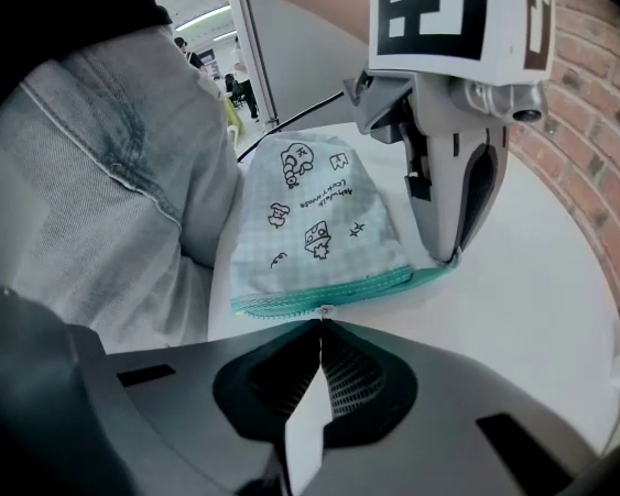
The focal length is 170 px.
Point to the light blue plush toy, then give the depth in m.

can't see any light blue plush toy

How far off is the pouch at pixel <313, 217> from whoever took this picture in m?

0.142 m

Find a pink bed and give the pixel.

no pink bed in this image

If I'm looking through this camera, how far away is the spot at pixel <225, 227> in m?

0.190 m

